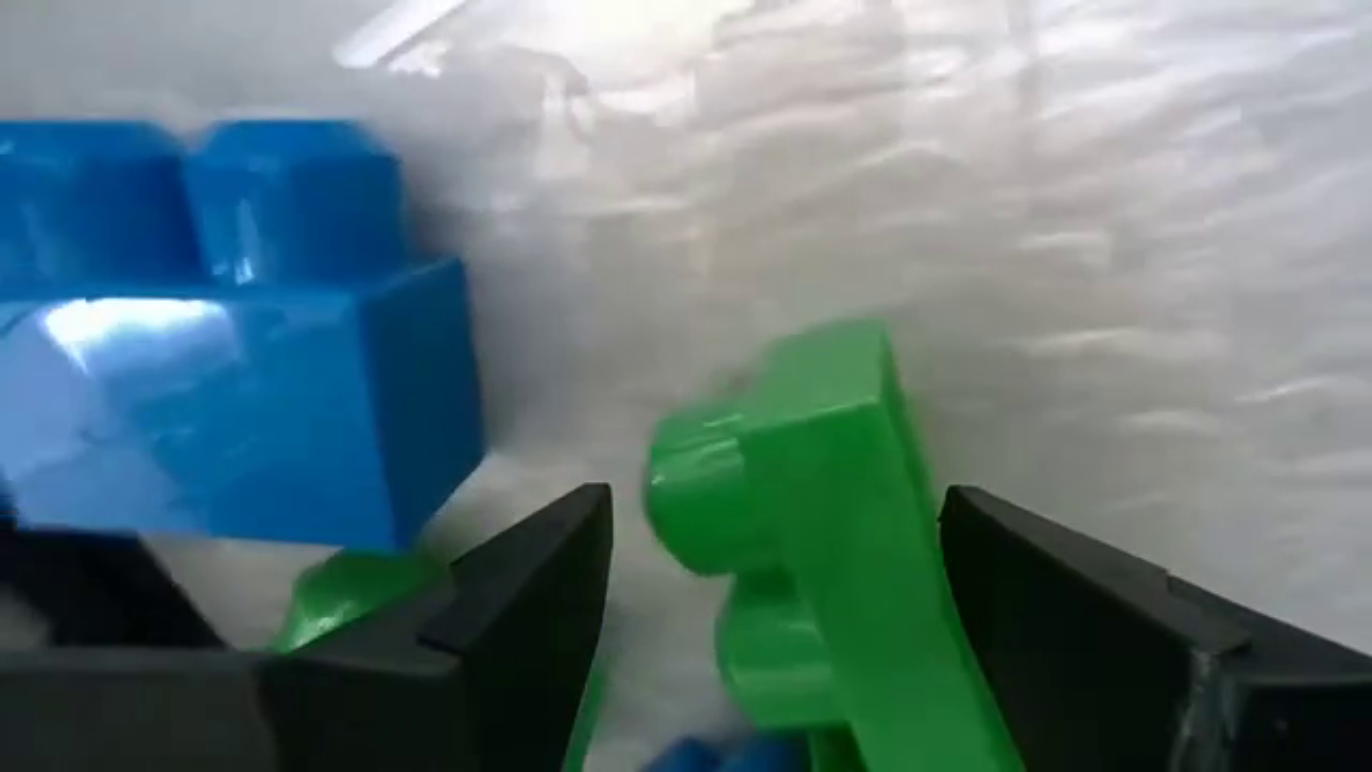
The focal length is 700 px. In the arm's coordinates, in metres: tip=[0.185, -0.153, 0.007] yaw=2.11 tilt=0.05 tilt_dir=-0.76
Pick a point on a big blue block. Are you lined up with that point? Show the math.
Big blue block: pixel (236, 344)
Going straight down, the gripper lands at: (756, 514)
Gap right in the image ~ -0.066 m
Gap up in the image ~ 0.032 m
Image right, in the arm's axes = (cos(yaw), sin(yaw)) = (cos(2.11), sin(2.11)) = (-0.513, 0.858)
Image up, in the arm's axes = (-sin(yaw), cos(yaw)) = (-0.858, -0.513)
Move = gap right * image right + gap up * image up = -0.066 * (-0.513, 0.858) + 0.032 * (-0.858, -0.513) = (0.006, -0.073) m
Goal = tip + move = (0.185, -0.153) + (0.006, -0.073) = (0.191, -0.226) m
Distance to move = sqrt(0.006**2 + (-0.073)**2) = 0.073 m
Lined up (within 0.02 m)? 0.073 >= 0.02, so no
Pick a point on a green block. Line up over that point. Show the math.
Green block: pixel (815, 537)
Going straight down, the gripper lands at: (756, 514)
Gap right in the image ~ 0.006 m
Gap up in the image ~ 0.010 m (as if seen from straight overhead; perspective puts the point's pixel below the landing spot)
Image right, in the arm's axes = (cos(yaw), sin(yaw)) = (cos(2.11), sin(2.11)) = (-0.513, 0.858)
Image up, in the arm's axes = (-sin(yaw), cos(yaw)) = (-0.858, -0.513)
Move = gap right * image right + gap up * image up = 0.006 * (-0.513, 0.858) + 0.010 * (-0.858, -0.513) = (-0.012, 0.000) m
Goal = tip + move = (0.185, -0.153) + (-0.012, 0.000) = (0.173, -0.153) m
Distance to move = sqrt((-0.012)**2 + 0.000**2) = 0.012 m
Lined up before moving (within 0.02 m)? 0.012 < 0.02, so yes
